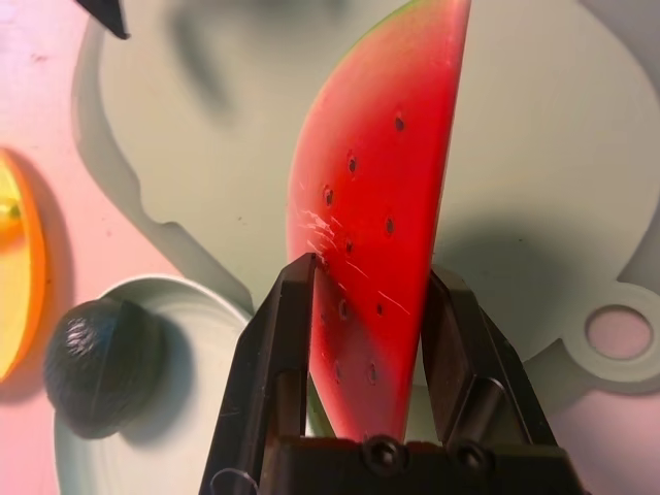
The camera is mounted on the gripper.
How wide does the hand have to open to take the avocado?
5.8 centimetres
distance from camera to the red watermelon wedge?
10.1 centimetres
